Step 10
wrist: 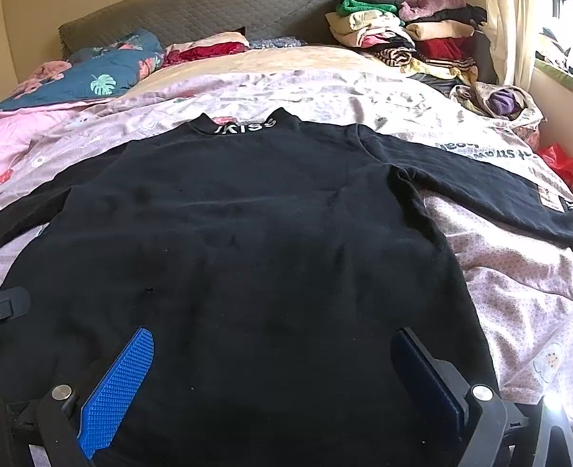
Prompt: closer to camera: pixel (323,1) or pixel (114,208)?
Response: pixel (114,208)

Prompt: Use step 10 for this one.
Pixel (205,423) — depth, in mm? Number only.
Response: 133

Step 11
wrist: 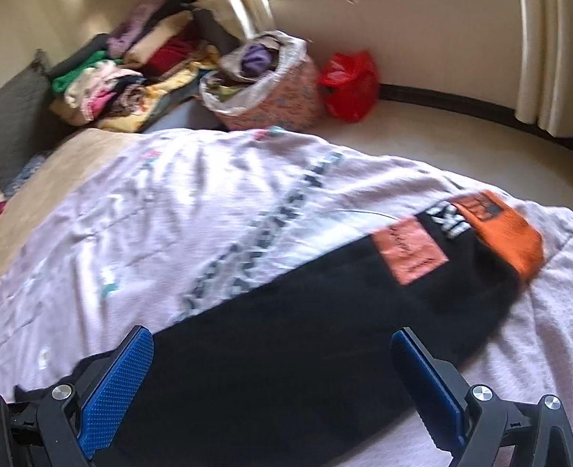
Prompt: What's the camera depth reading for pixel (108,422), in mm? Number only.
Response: 62

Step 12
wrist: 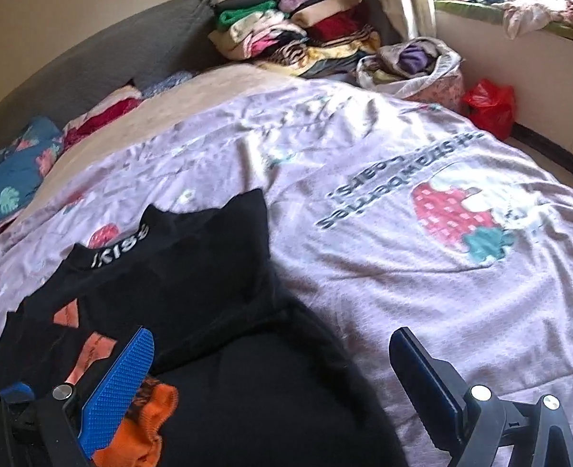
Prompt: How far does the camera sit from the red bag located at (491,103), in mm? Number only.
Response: 1015

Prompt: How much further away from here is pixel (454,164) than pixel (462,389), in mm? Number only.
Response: 230

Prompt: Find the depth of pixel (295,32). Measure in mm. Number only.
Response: 1304

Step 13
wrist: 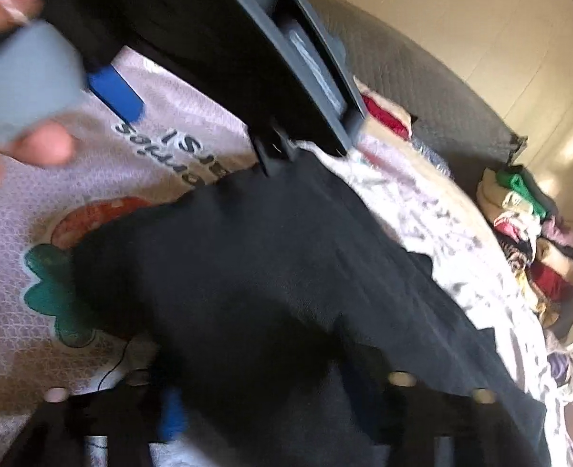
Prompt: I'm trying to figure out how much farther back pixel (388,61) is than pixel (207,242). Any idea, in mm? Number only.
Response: 1436

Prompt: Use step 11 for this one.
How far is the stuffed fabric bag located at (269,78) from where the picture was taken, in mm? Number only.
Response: 1118

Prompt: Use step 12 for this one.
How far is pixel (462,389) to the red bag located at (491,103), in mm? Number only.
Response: 1468

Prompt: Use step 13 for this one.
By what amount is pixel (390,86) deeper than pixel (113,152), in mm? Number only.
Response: 1439

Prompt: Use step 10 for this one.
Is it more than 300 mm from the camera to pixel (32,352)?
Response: No

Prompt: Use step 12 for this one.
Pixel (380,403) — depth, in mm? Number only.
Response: 141

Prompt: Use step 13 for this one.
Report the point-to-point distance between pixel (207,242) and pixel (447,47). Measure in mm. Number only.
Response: 2258

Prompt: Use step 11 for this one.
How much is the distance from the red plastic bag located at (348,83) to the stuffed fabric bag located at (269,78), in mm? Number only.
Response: 340

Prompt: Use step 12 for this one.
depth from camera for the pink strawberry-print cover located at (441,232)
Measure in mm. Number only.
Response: 235

